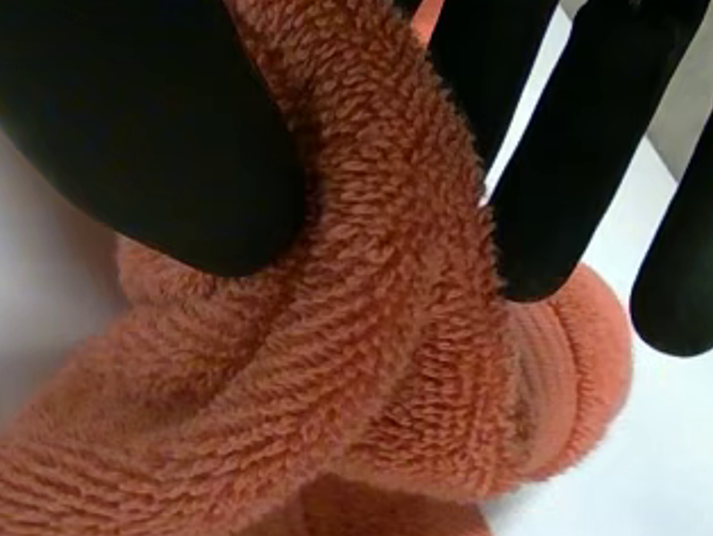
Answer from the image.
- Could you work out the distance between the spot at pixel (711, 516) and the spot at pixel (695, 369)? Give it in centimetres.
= 10.3
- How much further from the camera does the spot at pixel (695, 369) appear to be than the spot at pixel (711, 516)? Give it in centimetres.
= 8.6
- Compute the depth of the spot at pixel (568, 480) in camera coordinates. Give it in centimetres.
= 29.1
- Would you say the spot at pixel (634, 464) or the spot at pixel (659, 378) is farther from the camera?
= spot at pixel (659, 378)
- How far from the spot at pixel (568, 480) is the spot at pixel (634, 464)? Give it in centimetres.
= 5.0
